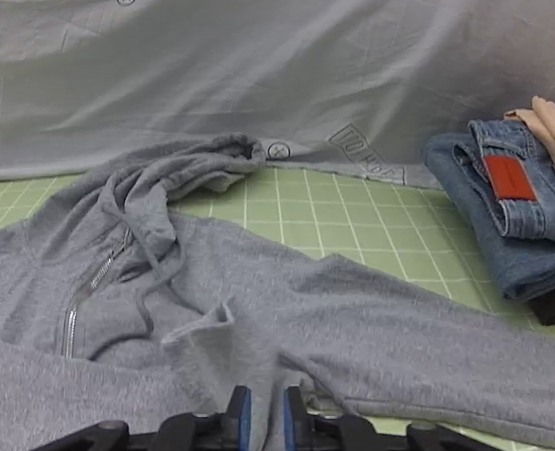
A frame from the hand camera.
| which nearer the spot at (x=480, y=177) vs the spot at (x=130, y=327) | spot at (x=130, y=327) |
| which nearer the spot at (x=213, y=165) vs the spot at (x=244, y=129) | spot at (x=213, y=165) |
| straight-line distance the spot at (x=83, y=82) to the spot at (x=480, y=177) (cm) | 51.2 |
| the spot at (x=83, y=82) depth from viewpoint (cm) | 52.3 |
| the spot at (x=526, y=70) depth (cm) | 46.5 |
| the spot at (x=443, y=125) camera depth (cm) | 53.5 |
